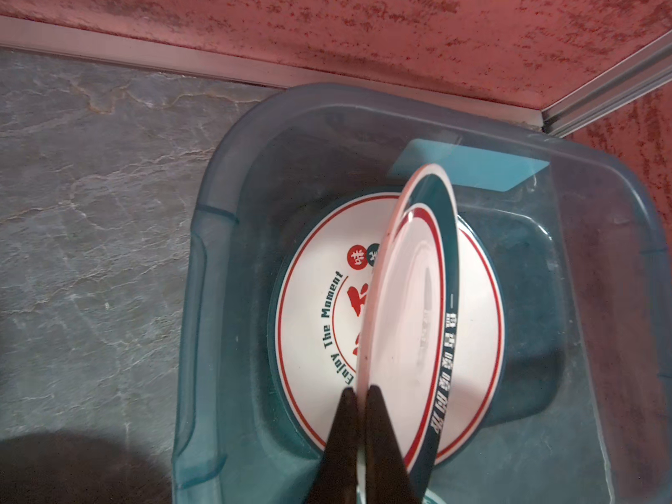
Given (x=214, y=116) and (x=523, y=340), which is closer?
(x=214, y=116)

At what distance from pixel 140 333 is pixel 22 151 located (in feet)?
0.408

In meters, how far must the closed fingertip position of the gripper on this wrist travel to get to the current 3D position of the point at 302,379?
0.102

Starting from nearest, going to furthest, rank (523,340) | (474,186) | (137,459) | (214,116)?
(137,459) < (214,116) < (474,186) < (523,340)

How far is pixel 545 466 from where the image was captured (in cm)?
26.4

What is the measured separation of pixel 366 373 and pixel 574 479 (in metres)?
0.346

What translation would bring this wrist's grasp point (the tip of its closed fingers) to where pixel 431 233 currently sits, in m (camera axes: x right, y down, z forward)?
(0.051, -0.059, 0.068)

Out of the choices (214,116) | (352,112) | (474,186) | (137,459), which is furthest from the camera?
(474,186)

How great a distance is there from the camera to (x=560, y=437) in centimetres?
27.3

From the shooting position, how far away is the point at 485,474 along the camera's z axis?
0.800ft

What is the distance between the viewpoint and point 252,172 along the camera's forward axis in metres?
0.142

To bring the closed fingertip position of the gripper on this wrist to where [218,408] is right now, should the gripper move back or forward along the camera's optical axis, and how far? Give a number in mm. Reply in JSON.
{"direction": "forward", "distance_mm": 25}

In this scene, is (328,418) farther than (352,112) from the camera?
Yes

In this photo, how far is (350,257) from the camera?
220mm

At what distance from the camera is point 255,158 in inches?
5.48

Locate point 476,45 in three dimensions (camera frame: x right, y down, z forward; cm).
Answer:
(12.9, -17.8, 24.6)

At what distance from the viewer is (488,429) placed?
250 mm

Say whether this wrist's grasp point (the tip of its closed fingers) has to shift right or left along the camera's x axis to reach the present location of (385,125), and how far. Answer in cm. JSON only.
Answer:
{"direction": "right", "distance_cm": 2.4}

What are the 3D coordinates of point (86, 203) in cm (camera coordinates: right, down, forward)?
(-15.7, -2.9, 18.9)

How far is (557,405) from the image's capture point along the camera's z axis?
0.277 metres

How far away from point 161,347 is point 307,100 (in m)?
0.168

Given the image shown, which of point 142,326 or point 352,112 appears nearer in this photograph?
point 352,112

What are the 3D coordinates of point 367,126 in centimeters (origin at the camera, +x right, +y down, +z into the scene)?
(1.9, -7.0, 16.6)

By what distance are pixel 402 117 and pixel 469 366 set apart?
191 millimetres

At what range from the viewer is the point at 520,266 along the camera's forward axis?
0.931 ft

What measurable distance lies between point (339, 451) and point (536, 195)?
0.281 meters

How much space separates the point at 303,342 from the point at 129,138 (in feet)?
0.574
